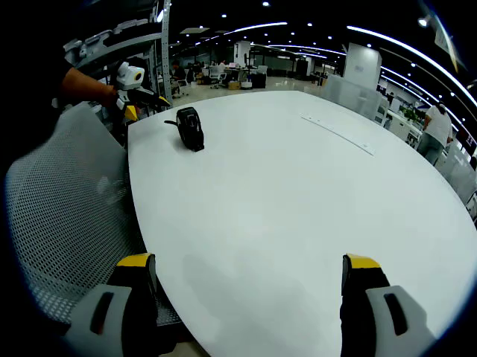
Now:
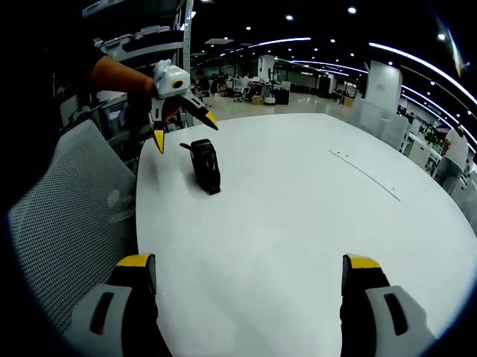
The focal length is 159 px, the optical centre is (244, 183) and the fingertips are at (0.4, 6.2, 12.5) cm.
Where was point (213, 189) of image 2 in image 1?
[198, 146]
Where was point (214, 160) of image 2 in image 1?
[198, 121]
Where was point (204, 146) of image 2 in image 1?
[189, 111]
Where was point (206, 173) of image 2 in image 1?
[191, 134]
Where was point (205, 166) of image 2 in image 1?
[190, 126]
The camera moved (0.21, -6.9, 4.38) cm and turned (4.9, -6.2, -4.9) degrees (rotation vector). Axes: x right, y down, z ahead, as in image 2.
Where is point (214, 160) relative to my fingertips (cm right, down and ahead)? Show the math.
Same point in image 1: (198, 121)
Lens distortion: too large to triangulate
Estimated depth ≈ 29.8 cm
Right of the camera = (x - centre x) * depth / focal length = (214 - 244) * 29.8 / 159 = -5.6 cm
Down from the camera = (y - centre y) * depth / focal length = (160 - 183) * 29.8 / 159 = -4.3 cm
From the fingertips = (right, down, depth) - fingertips = (-5.6, -4.3, 29.8) - (0.4, 6.2, 12.5) = (-6.0, -10.5, 17.3) cm
Between the fingers? no
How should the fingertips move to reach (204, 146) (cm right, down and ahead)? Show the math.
Same point in image 1: (189, 111)
Lens distortion: too large to triangulate
Estimated depth ≈ 29.3 cm
Right of the camera ≈ -7.6 cm
Down from the camera ≈ -7.0 cm
From the fingertips = (right, down, depth) - fingertips = (-7.6, -7.0, 29.3) - (0.4, 6.2, 12.5) = (-8.0, -13.2, 16.8) cm
Between the fingers? no
